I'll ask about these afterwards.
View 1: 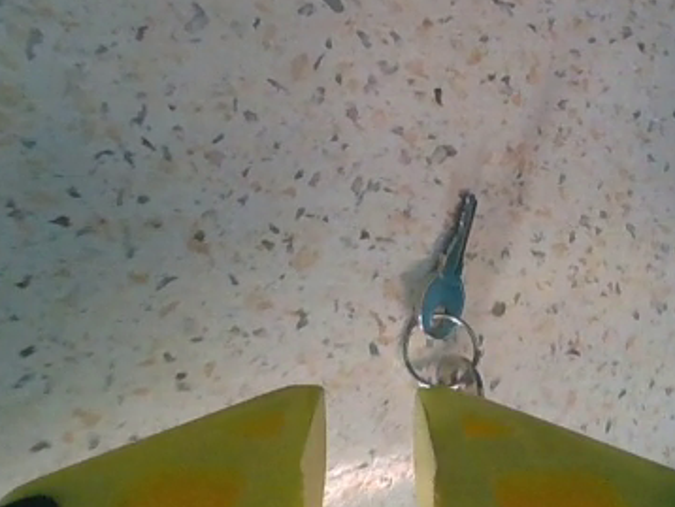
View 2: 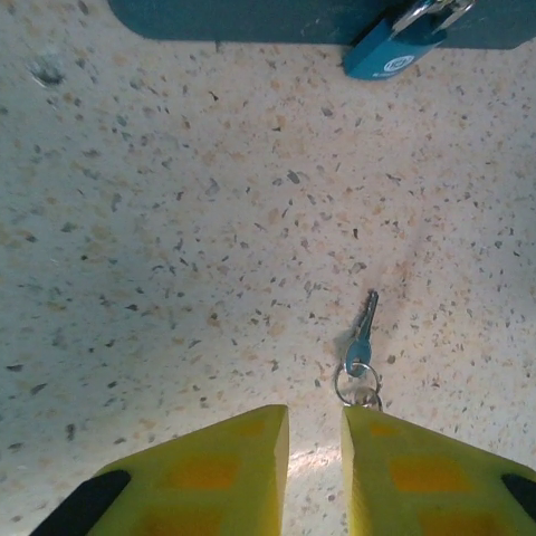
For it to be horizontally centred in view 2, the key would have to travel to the left.
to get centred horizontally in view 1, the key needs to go left.
